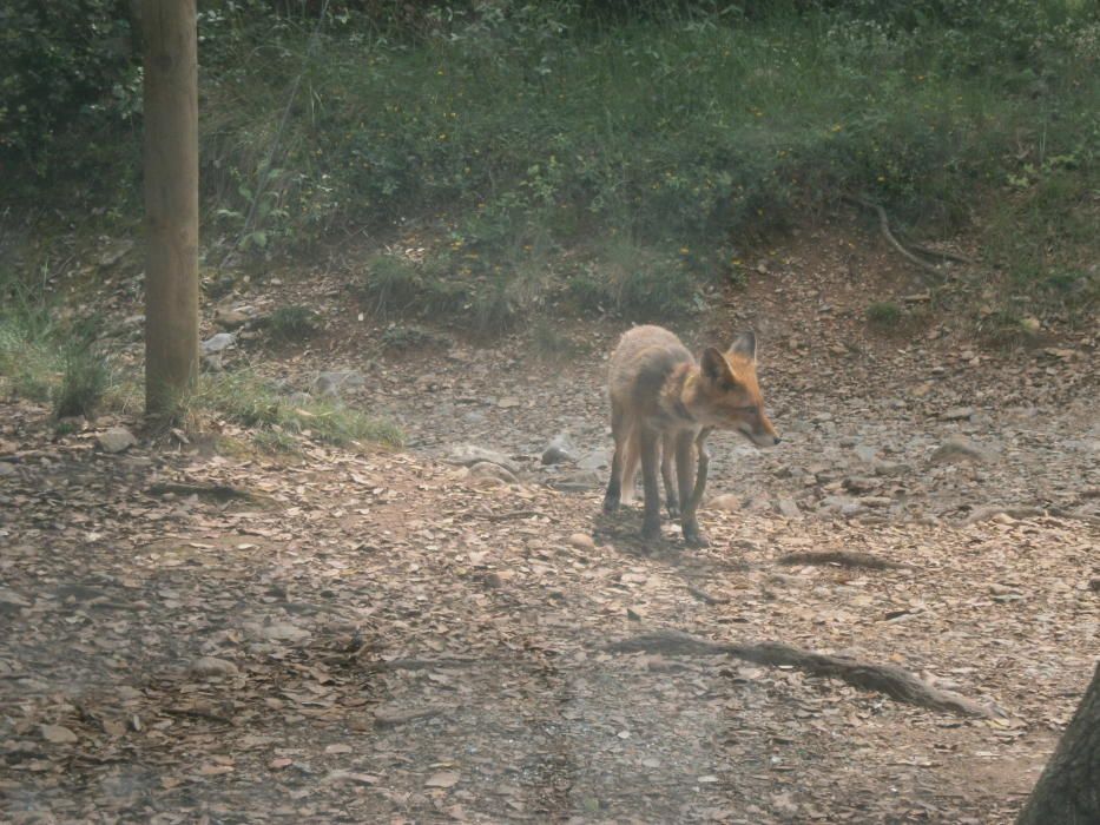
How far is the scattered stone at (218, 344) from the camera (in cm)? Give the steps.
Opposite edges: (200, 352), (236, 335)
Physical span ≈ 32.8 cm
Span in the image = √((236 - 200)² + (352 - 335)²) = 40 px
Focal length ≈ 2530 px
Distance = focal length × physical span / span in the image = 2530 × 32.8 / 40 = 2074.6 cm
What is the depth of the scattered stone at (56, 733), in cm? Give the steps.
Opposite edges: (40, 734), (77, 736)
Physical span ≈ 10.7 cm
Span in the image = √((77 - 40)² + (736 - 734)²) = 37 px
Distance = focal length × physical span / span in the image = 2530 × 10.7 / 37 = 731.6 cm
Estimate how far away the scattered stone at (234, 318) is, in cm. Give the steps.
Opposite edges: (214, 317), (249, 320)
Physical span ≈ 30.6 cm
Span in the image = √((249 - 214)² + (320 - 317)²) = 35 px
Distance = focal length × physical span / span in the image = 2530 × 30.6 / 35 = 2211.9 cm
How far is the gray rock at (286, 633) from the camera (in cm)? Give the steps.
Opposite edges: (262, 629), (310, 634)
Physical span ≈ 17.4 cm
Span in the image = √((310 - 262)² + (634 - 629)²) = 48 px
Distance = focal length × physical span / span in the image = 2530 × 17.4 / 48 = 917.1 cm
